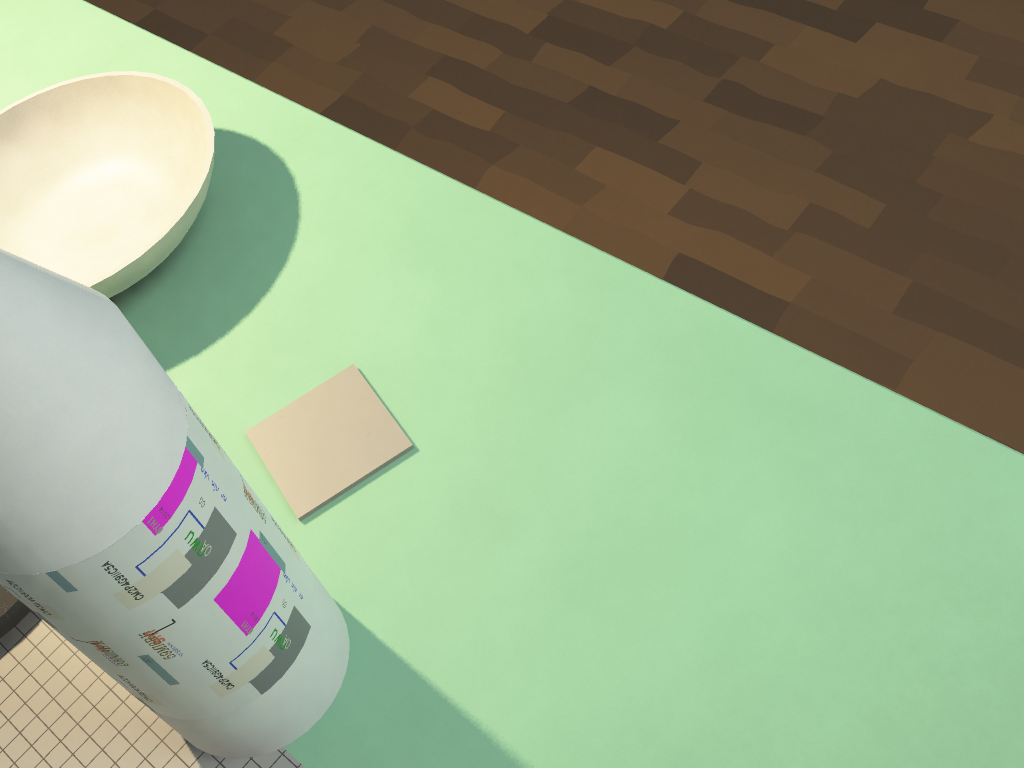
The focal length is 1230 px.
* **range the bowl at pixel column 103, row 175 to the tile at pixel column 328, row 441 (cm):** 24.4
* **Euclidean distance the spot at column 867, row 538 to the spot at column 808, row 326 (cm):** 92.1
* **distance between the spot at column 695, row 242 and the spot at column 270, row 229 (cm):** 90.1
